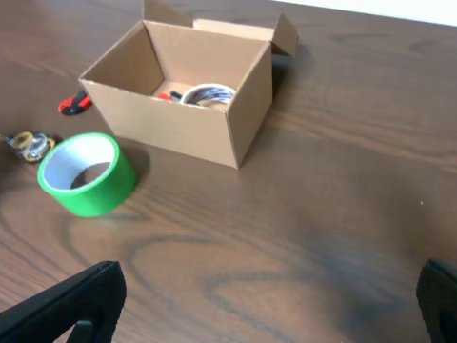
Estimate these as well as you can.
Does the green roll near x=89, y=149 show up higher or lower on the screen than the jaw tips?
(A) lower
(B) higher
B
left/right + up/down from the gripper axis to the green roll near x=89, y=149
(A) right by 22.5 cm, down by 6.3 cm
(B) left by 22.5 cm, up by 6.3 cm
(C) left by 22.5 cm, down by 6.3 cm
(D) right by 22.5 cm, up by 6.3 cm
C
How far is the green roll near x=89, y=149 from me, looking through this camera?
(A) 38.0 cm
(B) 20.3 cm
A
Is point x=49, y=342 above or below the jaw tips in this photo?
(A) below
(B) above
A
